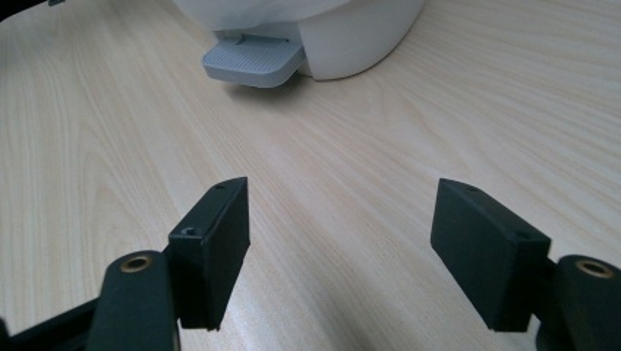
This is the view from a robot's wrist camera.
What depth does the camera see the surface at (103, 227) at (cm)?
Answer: About 18.4 centimetres from the camera.
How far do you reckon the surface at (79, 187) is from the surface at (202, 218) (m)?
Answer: My estimate is 0.184 metres.
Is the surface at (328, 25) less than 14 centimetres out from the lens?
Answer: no
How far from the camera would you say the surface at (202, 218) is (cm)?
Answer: Somewhere near 7.5 centimetres.
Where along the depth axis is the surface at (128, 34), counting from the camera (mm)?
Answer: Depth: 336 millimetres.
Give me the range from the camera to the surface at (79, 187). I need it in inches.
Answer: 8.2 inches.
